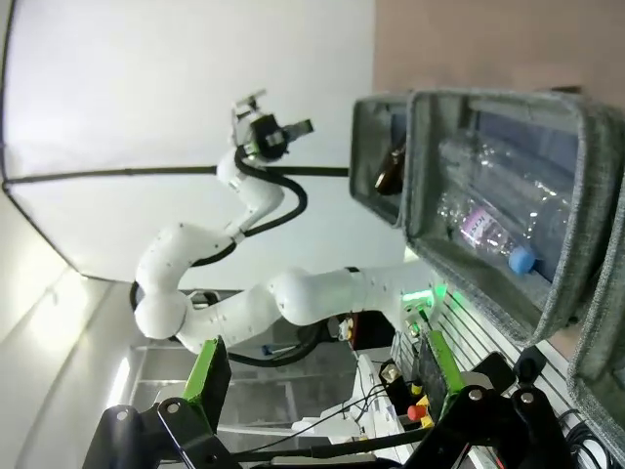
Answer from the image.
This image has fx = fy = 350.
### Compared with the point at (377, 196), is the point at (324, 104) farther from the camera?
Yes

### The point at (88, 217) is how far from the camera, in metres?
1.33 m

### camera to the point at (152, 373) longer than camera to the point at (32, 363)?
Yes

### Do you think the point at (274, 395) or the point at (83, 180) is closer to the camera?
The point at (83, 180)

